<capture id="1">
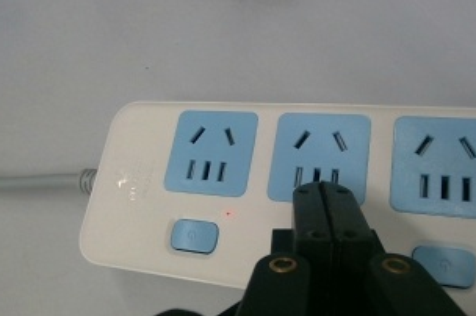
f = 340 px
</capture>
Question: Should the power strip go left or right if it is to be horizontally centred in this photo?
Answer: Left

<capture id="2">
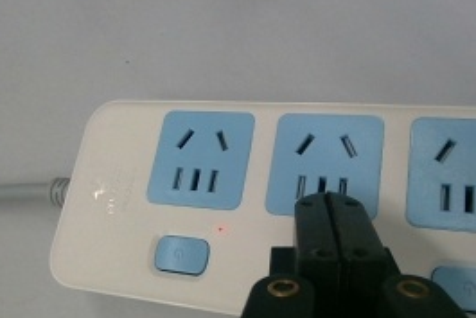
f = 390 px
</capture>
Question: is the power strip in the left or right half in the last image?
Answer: Right

